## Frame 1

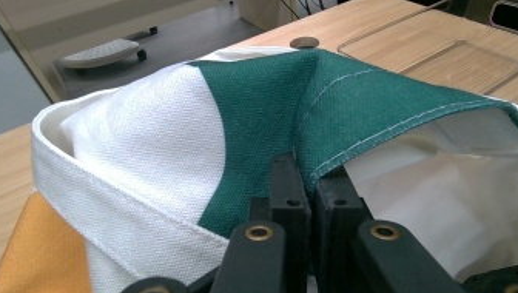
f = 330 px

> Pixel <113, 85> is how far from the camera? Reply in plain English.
1.7 meters, roughly.
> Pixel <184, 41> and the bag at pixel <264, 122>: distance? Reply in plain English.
I'd say 2.1 meters.
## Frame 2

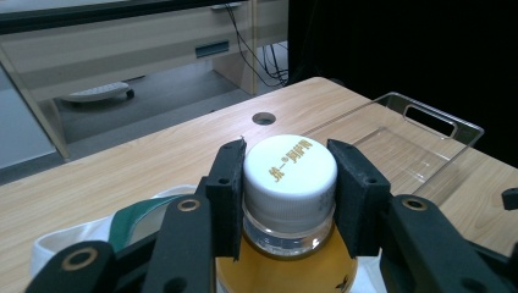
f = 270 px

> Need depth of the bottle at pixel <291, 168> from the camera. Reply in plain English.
Looks like 0.1 meters.
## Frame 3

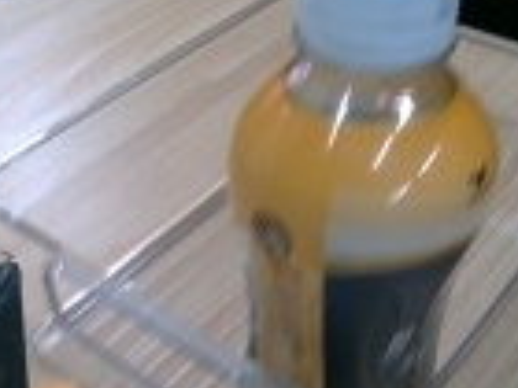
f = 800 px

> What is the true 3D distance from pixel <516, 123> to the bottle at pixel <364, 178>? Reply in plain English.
0.3 meters
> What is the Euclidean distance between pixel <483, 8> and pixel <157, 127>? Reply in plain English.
That's roughly 1.0 meters.
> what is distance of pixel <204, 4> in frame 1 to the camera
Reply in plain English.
It's 1.5 meters away.
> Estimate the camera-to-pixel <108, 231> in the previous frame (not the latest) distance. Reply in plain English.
That's 0.2 meters.
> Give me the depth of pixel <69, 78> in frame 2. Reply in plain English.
Pixel <69, 78> in frame 2 sits about 1.2 meters away.
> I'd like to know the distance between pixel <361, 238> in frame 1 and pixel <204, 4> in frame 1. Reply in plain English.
Looks like 1.6 meters.
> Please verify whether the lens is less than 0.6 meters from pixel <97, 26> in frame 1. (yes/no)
No
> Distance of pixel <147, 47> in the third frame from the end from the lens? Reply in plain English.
Pixel <147, 47> in the third frame from the end sits about 2.0 meters away.
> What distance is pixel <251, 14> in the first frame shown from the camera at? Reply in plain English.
Somewhere near 2.1 meters.
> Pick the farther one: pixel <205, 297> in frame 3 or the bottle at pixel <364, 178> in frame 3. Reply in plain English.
Pixel <205, 297> in frame 3 is more distant.
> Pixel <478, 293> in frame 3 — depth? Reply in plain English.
0.3 meters from the camera.
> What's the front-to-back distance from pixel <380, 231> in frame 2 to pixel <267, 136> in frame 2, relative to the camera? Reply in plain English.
Something like 0.4 meters.
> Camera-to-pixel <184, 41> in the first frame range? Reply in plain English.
Looks like 2.0 meters.
